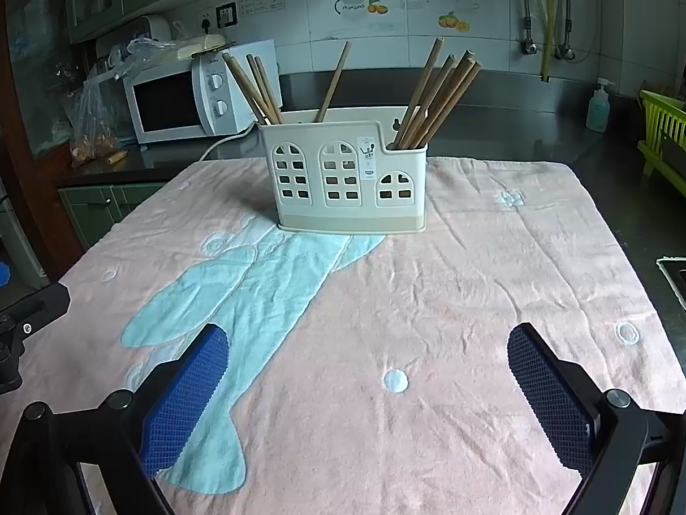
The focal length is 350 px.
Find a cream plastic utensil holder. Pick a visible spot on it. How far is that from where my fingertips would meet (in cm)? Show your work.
Where the fingertips would meet: at (368, 325), depth ~ 12.9 cm
Cream plastic utensil holder: at (336, 177), depth ~ 39.9 cm
Forward = object depth - fingertip depth = 39.9 - 12.9 = 27.0 cm
Right of the fingertips ~ -3.4 cm
Down from the fingertips ~ -9.6 cm
Distance = sqrt(forward**2 + right**2 + down**2) = sqrt(27.0**2 + (-3.4)**2 + (-9.6)**2) = 28.9 cm
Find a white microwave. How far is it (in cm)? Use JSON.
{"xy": [185, 98], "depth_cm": 85.2}
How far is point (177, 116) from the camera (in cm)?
89.1
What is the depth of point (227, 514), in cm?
16.3
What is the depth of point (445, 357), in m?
0.271
